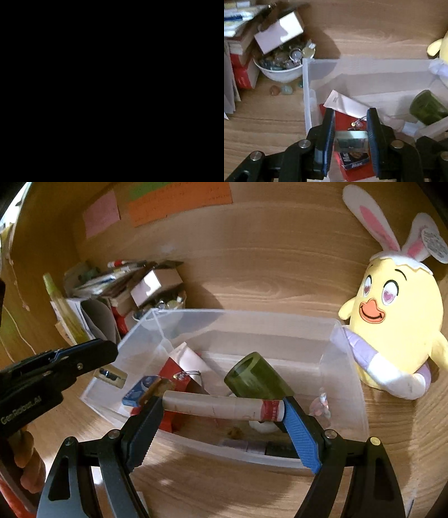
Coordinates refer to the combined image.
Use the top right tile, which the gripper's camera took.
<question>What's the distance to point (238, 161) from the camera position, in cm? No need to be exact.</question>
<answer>18 cm, roughly.</answer>
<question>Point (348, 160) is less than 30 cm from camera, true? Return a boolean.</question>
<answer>True</answer>
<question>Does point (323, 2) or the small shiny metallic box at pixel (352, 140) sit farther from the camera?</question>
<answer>Point (323, 2), it's more distant.</answer>
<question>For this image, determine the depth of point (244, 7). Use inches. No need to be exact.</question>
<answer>About 7 in.</answer>
